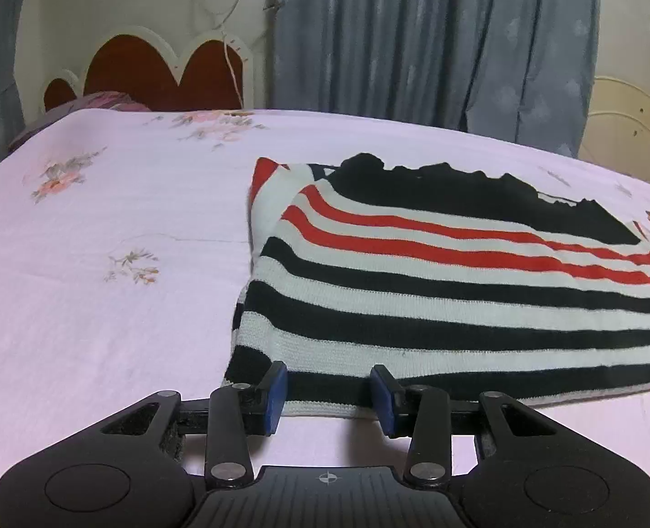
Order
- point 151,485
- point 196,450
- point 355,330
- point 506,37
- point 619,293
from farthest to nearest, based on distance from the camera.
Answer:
point 506,37 → point 619,293 → point 355,330 → point 196,450 → point 151,485

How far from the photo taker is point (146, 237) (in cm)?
28.8

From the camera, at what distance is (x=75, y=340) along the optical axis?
19.4 centimetres

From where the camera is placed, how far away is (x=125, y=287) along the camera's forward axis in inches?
9.32

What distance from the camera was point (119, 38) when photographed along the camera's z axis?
1432mm

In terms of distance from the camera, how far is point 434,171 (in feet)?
1.328

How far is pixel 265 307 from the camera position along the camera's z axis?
7.79 inches

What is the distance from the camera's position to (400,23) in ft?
4.445

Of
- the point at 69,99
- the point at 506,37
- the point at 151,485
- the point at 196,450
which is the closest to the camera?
the point at 151,485

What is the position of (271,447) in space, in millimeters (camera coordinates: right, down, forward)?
(-27, 88, 150)

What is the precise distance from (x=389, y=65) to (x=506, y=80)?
572 millimetres

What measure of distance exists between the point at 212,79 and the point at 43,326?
180.0 cm

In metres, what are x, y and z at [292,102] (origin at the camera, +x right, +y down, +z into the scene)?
(-0.166, -0.831, 1.640)

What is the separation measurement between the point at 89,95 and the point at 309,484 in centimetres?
195.1

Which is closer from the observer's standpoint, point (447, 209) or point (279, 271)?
point (279, 271)

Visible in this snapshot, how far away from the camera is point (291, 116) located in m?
0.593

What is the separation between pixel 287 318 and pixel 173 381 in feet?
0.255

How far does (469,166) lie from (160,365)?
18.09 inches

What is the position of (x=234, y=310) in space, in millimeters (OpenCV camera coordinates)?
(-60, 30, 224)

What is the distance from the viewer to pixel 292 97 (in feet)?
5.345

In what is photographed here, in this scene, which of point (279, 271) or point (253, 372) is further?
point (279, 271)

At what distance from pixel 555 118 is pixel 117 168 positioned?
1841 millimetres
